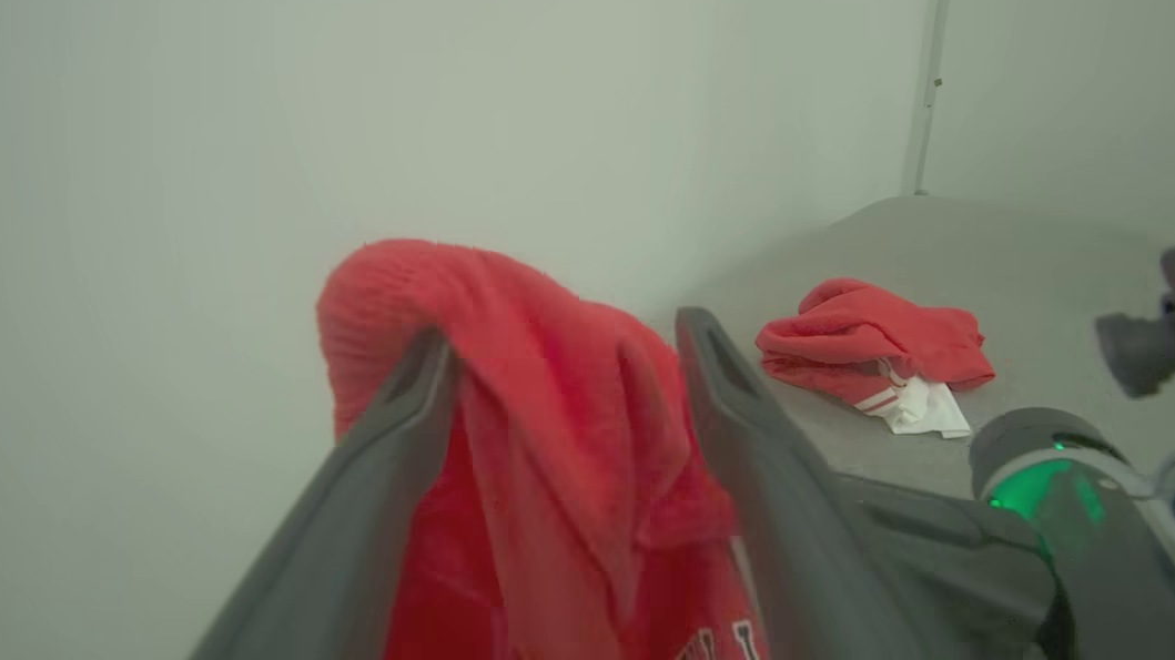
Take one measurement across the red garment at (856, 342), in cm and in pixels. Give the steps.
Physical span ~ 19.4 cm
Endpoints: (776, 320), (989, 380)
Span in pixels = sqrt((989 - 776)**2 + (380 - 320)**2) = 221 px
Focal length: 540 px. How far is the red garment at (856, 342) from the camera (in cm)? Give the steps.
Depth = focal length * physical span / span in pixels = 540 * 19.4 / 221 = 47.4 cm
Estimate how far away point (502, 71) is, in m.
0.612
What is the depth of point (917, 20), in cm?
122.3
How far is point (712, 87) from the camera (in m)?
0.882
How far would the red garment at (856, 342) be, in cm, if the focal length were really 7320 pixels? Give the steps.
Depth = focal length * physical span / span in pixels = 7320 * 19.4 / 221 = 642.6 cm
